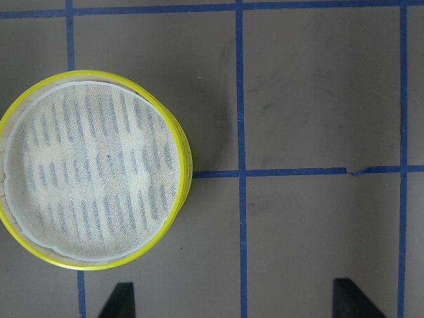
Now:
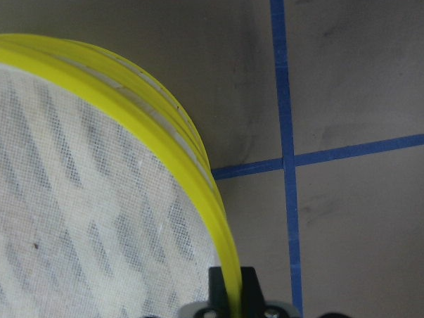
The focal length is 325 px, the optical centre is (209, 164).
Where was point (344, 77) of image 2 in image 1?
[274, 130]
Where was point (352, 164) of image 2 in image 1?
[279, 180]
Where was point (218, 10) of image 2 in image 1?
[210, 90]
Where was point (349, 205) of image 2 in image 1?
[278, 205]
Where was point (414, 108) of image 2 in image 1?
[315, 152]
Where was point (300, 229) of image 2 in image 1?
[247, 217]
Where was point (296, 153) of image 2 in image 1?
[246, 169]
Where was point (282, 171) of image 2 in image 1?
[238, 178]
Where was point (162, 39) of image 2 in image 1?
[181, 100]
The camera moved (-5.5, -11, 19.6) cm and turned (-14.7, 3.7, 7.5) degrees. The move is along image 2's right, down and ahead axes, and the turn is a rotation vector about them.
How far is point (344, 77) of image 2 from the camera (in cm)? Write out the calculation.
Match in image 1: (274, 130)
Lens distortion: small
Corrected for the turn = (274, 130) rotated by (14.7, -3.7, -7.5) degrees = (245, 35)
Disparity in x = 245 − 344 = -99 px
Pixels from centre = 245 − 209 = 36 px
Depth = (focal length × move right − pixels from centre × move ahead) ÷ disparity = (325 × (-5.5) − 36 × 19.6) ÷ (-99) = (-1787.5 − 705.6) ÷ (-99) = -2493.1 ÷ (-99) = 25.2 cm
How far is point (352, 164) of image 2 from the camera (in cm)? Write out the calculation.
Match in image 1: (279, 180)
Lens distortion: small
Corrected for the turn = (279, 180) rotated by (14.7, -3.7, -7.5) degrees = (255, 88)
Disparity in x = 255 − 352 = -97 px
Pixels from centre = 255 − 209 = 46 px
Depth = (focal length × move right − pixels from centre × move ahead) ÷ disparity = (325 × (-5.5) − 46 × 19.6) ÷ (-97) = (-1787.5 − 901.6) ÷ (-97) = -2689.1 ÷ (-97) = 27.7 cm
